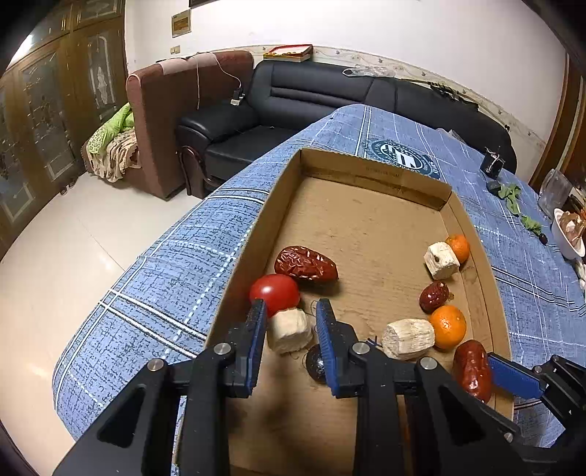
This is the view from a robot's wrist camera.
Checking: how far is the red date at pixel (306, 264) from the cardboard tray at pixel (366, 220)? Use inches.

about 4.1 inches

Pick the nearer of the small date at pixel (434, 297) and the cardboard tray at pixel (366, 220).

the small date

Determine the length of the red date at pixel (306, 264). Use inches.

about 1.7 inches

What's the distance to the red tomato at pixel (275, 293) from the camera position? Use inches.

about 5.2 inches

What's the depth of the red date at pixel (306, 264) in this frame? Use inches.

about 5.9 inches

